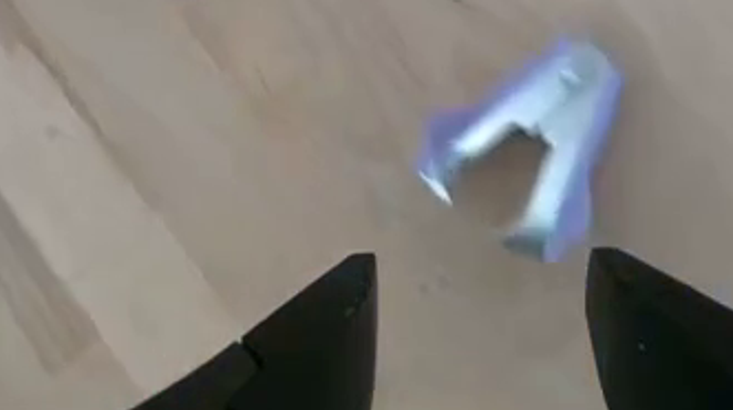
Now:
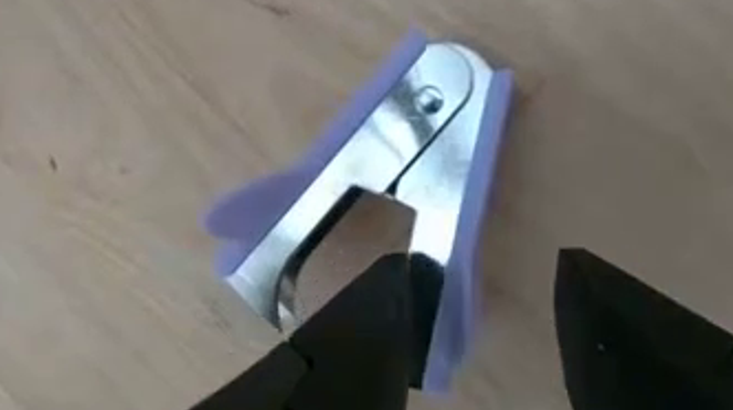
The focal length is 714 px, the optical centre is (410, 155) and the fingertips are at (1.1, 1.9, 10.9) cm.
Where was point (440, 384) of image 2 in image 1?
[558, 254]
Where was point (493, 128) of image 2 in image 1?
[611, 101]
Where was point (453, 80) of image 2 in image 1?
[588, 71]
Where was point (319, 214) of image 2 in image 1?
[483, 139]
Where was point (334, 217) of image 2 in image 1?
[493, 142]
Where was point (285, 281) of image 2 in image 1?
[460, 175]
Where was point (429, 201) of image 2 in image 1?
[557, 142]
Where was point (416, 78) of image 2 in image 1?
[563, 65]
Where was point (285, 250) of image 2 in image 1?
[458, 158]
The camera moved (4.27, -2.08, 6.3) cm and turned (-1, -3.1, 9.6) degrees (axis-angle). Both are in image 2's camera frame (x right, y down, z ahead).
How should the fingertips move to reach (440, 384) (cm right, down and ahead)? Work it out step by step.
Match in image 1: (558, 254)
Lens distortion: small
Without the rotation = (558, 254) rotated by (1, 3.1, -9.6) degrees = (612, 213)
Disparity in x = 612 - 440 = 172 px
Pixels from centre = 612 - 410 = 202 px
Depth = (focal length · move right - pixels from centre · move ahead) / disparity = (714 · 4.27 - 202 · 6.3) / 172 = (3048.78 - 1272.6) / 172 = 1776.18 / 172 = 10.3 cm
Right of the camera = (x - centre x) · depth / focal length = (440 - 410) · 10.3 / 714 = 0.4 cm
Down from the camera = (y - centre y) · depth / focal length = (384 - 155) · 10.3 / 714 = 3.3 cm
From the fingertips = (right, down, depth) - fingertips = (0.4, 3.3, 10.3) - (1.1, 1.9, 10.9) = (-0.7, 1.4, -0.6) cm
Between the fingers? maybe
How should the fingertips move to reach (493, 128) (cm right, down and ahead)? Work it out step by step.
Match in image 1: (611, 101)
Lens distortion: small
Without the rotation = (611, 101) rotated by (1, 3.1, -9.6) degrees = (640, 51)
Disparity in x = 640 - 493 = 147 px
Pixels from centre = 640 - 410 = 230 px
Depth = (focal length · move right - pixels from centre · move ahead) / disparity = (714 · 4.27 - 230 · 6.3) / 147 = (3048.78 - 1449) / 147 = 1599.78 / 147 = 10.9 cm
Right of the camera = (x - centre x) · depth / focal length = (493 - 410) · 10.9 / 714 = 1.3 cm
Down from the camera = (y - centre y) · depth / focal length = (128 - 155) · 10.9 / 714 = -0.4 cm
From the fingertips = (right, down, depth) - fingertips = (1.3, -0.4, 10.9) - (1.1, 1.9, 10.9) = (0.2, -2.3, 0.0) cm
Between the fingers? no
